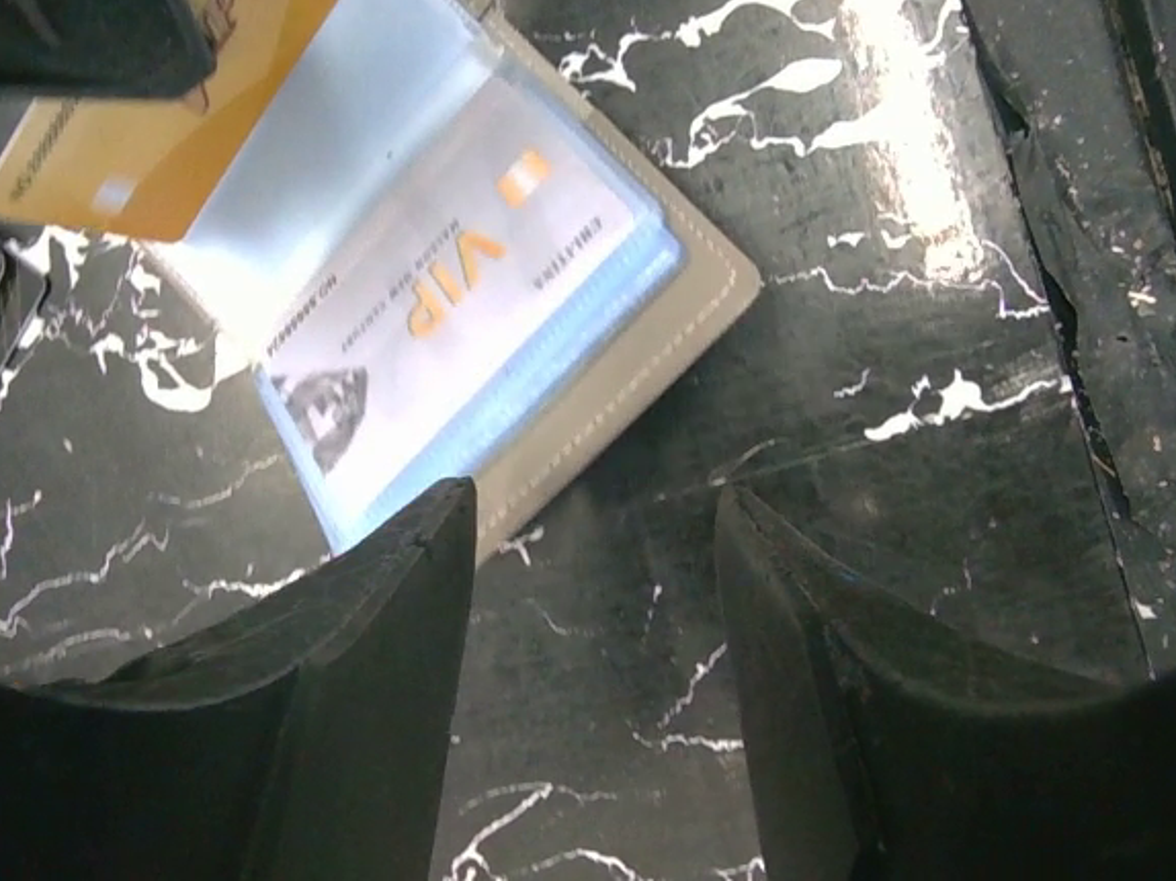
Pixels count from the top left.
**Compute the real length of the white credit card near [496, 224]. In metres, please. Digits only.**
0.088

**the depth at the white credit card near [496, 224] in metres? Digits only.**
0.184

**I need the actual distance from the white credit card near [496, 224] to the gold card near [111, 164], not the on-screen one. In metres, please. Digits only.**
0.080

